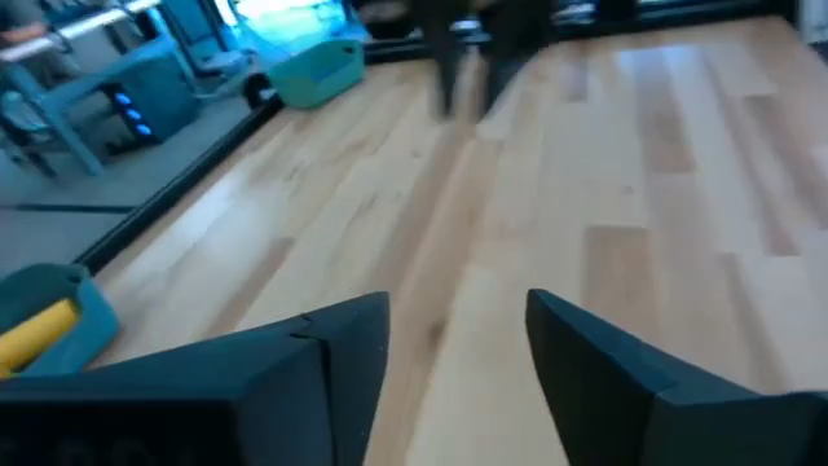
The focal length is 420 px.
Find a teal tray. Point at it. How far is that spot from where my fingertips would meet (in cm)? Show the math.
Where the fingertips would meet: pixel (457, 310), depth ≈ 11.0 cm
Teal tray: pixel (326, 83), depth ≈ 67.3 cm
Forward = object depth - fingertip depth = 67.3 - 11.0 = 56.3 cm
Right of the fingertips ≈ -15.7 cm
Down from the fingertips ≈ -26.6 cm
Total distance = √(forward² + right² + down²) = √(56.3² + (-15.7)² + (-26.6)²) = 64.2 cm
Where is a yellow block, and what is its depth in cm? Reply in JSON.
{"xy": [27, 341], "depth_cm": 35.4}
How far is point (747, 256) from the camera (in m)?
0.295
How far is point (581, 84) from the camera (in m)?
0.554
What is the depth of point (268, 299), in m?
0.371
